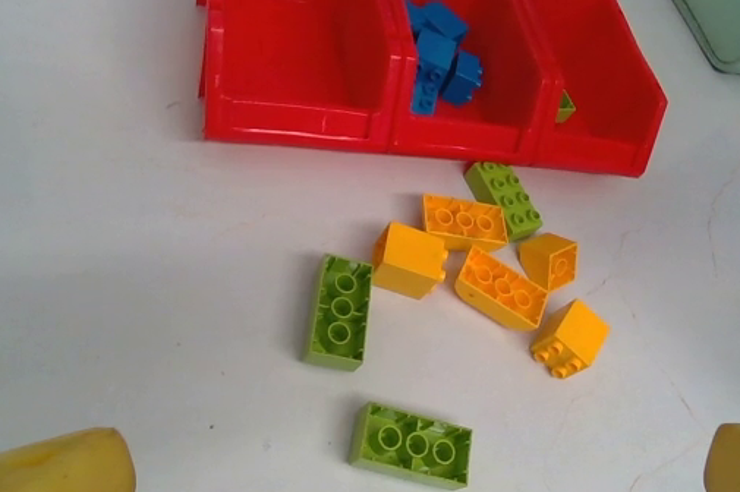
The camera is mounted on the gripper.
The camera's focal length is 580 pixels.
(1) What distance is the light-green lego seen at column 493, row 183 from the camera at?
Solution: approximately 43.0cm
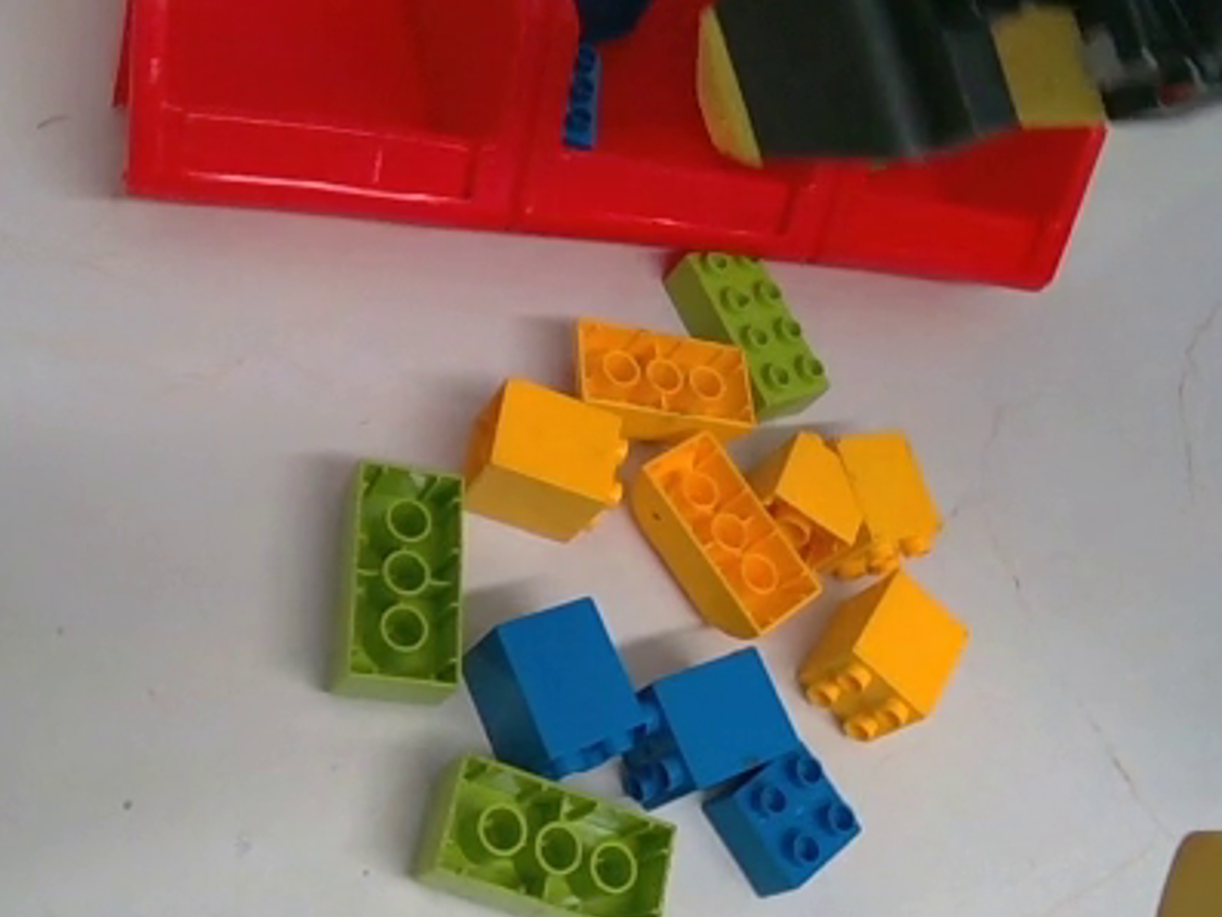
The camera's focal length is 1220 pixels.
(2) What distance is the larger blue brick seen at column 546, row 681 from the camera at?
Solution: approximately 32.2cm
